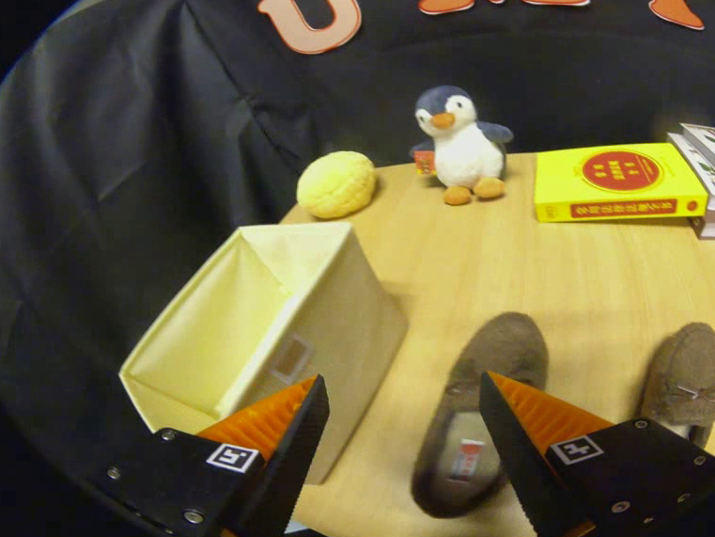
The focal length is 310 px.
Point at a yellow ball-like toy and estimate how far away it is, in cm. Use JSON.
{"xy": [336, 184], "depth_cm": 55.5}
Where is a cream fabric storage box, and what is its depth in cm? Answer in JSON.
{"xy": [259, 327], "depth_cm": 40.0}
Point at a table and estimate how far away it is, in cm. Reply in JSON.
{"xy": [598, 299], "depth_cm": 30.3}
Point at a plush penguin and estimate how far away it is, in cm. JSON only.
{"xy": [459, 144], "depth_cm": 47.8}
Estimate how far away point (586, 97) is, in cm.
49.9
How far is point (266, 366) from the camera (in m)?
0.170
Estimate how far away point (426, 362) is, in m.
0.323
